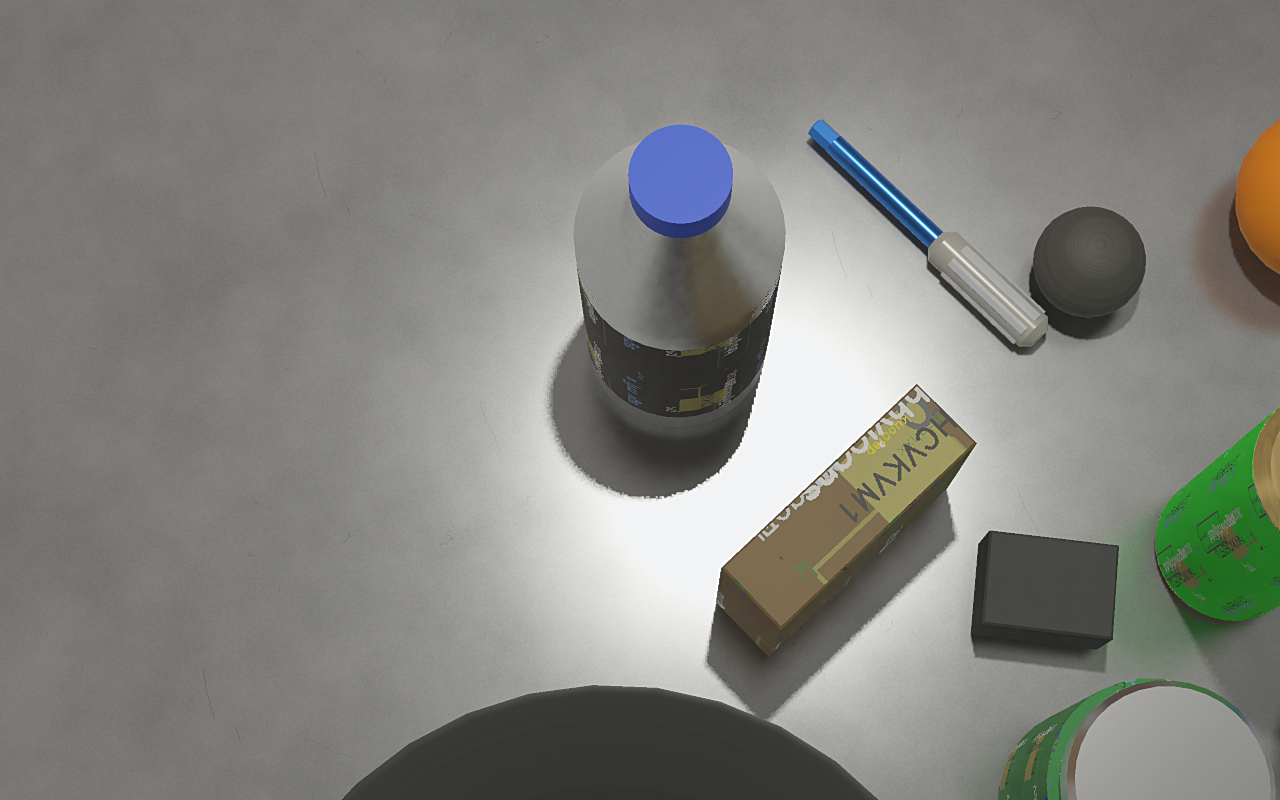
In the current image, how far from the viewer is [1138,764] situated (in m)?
0.600

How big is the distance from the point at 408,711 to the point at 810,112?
26.8cm

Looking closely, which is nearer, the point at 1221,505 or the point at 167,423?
the point at 1221,505

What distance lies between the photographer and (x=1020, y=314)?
0.740 m

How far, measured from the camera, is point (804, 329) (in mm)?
755

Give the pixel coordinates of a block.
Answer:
[1045,590]

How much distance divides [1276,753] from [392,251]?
36.4 cm

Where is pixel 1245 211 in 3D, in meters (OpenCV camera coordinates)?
(0.215, -0.067, 0.729)

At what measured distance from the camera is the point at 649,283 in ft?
2.022

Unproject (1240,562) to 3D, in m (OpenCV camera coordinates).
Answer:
(0.190, 0.051, 0.650)

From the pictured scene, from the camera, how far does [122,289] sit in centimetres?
76.3

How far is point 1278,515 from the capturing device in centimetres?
60.3

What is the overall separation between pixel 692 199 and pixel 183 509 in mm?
258

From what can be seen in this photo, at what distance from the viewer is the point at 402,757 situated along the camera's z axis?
696mm

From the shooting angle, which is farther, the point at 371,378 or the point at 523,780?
the point at 371,378

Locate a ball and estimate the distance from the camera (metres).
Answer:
(1089, 261), 0.720 metres

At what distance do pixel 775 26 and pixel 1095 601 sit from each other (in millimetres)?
250

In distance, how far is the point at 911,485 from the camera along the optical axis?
664 millimetres

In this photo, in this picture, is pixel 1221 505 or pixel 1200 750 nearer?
pixel 1200 750
